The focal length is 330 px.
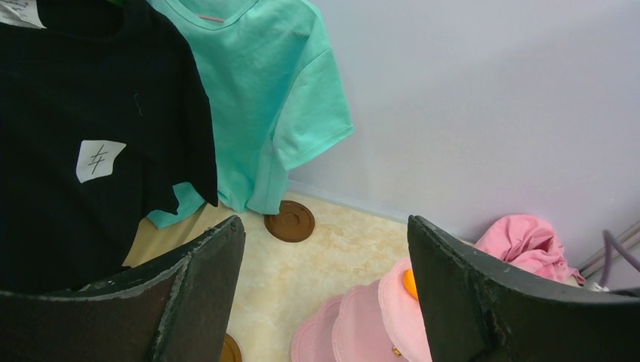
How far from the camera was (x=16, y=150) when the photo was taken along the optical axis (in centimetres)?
28.6

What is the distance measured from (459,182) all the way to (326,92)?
0.46 metres

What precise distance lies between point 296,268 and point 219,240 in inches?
20.91

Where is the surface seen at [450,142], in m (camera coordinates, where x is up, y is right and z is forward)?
(0.084, 0.272, 0.703)

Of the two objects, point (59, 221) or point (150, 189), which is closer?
point (59, 221)

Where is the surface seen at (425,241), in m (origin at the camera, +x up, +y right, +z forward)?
(-0.023, 0.038, 0.122)

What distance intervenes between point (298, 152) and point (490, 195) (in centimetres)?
53.4

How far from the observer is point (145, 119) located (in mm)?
392

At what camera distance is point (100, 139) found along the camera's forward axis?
34.9 cm

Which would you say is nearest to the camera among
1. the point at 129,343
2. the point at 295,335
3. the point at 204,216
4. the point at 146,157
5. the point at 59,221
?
the point at 129,343

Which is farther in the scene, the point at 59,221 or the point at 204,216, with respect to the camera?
the point at 204,216

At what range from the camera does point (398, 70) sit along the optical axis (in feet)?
2.05

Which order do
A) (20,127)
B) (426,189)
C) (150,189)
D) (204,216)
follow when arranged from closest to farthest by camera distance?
(20,127) → (150,189) → (204,216) → (426,189)

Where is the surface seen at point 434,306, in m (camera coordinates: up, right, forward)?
(-0.043, 0.038, 0.112)

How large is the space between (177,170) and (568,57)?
2.312 feet

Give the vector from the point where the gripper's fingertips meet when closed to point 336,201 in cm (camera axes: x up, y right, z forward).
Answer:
(-3.1, 2.7, 64.9)

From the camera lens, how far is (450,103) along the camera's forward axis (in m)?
0.65

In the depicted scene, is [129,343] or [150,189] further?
[150,189]

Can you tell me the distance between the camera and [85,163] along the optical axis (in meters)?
0.35

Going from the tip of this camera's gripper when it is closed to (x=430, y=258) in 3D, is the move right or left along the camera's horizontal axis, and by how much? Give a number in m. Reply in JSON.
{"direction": "right", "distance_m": 0.038}

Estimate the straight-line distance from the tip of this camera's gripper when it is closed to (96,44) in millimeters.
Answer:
303

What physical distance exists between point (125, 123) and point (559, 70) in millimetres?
710

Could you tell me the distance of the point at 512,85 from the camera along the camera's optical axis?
618mm

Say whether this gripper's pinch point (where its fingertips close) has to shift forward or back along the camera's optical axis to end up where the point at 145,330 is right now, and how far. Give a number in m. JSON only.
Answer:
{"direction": "back", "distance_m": 0.082}

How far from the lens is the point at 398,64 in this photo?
2.033ft

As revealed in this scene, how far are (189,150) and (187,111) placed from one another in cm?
7.1

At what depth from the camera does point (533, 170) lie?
723mm
